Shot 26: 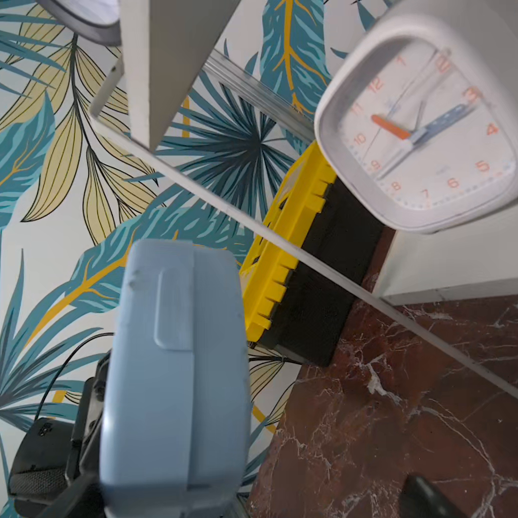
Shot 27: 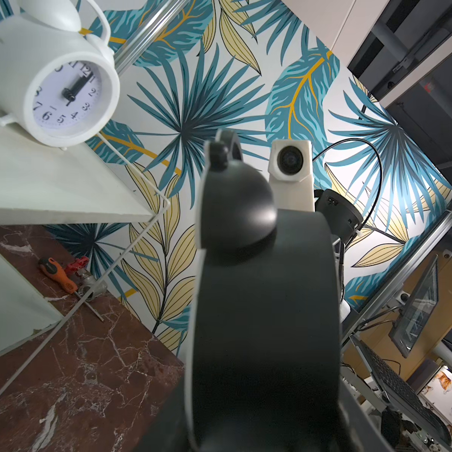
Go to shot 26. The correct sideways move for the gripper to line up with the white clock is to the right.
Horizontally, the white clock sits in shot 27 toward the left.
